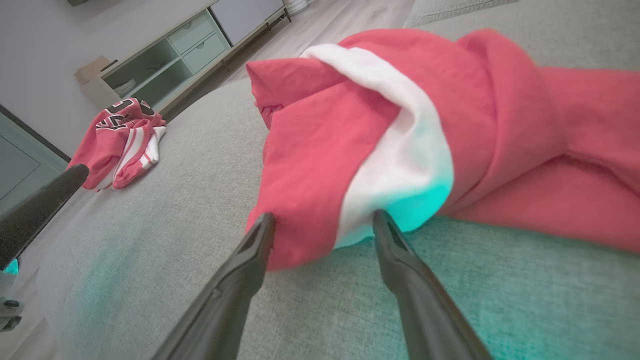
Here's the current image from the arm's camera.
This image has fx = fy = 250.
Determine whether pixel x=364, y=104 is positioned farther from the camera than the hem @ x=320, y=199.

yes

Determine whether pixel x=66, y=292 is positioned farther from the camera than pixel x=569, y=245.

yes

Determine whether pixel x=334, y=208 is positioned farther from the camera than pixel x=574, y=25.

no

